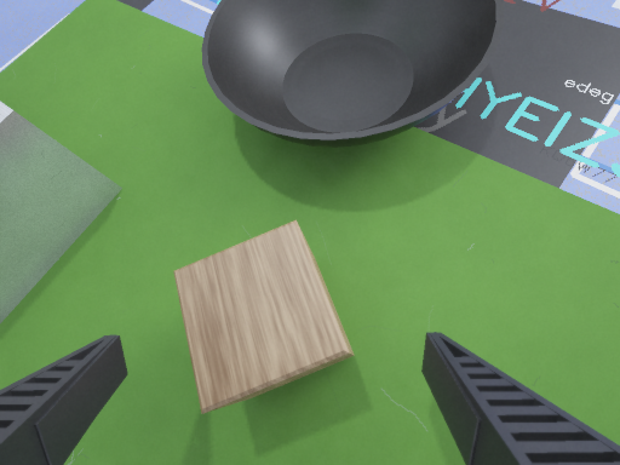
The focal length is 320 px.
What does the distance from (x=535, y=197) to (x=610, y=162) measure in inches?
1.51

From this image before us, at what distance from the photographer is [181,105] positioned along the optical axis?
20.1 cm

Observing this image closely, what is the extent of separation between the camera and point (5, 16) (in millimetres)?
278

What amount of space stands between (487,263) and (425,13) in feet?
0.451

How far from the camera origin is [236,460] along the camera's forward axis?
4.86 inches

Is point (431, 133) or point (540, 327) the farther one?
point (431, 133)

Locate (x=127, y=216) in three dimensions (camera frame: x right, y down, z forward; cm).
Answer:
(-10.0, -0.9, 17.5)

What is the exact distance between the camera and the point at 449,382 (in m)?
0.074

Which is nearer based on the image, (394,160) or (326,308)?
(326,308)

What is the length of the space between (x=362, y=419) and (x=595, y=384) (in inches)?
3.32

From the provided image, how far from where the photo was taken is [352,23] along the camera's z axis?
19.2cm

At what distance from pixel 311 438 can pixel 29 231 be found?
0.526 feet

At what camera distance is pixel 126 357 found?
0.146 metres

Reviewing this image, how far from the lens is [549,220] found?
138 mm

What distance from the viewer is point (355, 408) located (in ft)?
0.405

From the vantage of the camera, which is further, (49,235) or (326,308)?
(49,235)

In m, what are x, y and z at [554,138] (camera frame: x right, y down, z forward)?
(0.117, -0.045, 0.153)
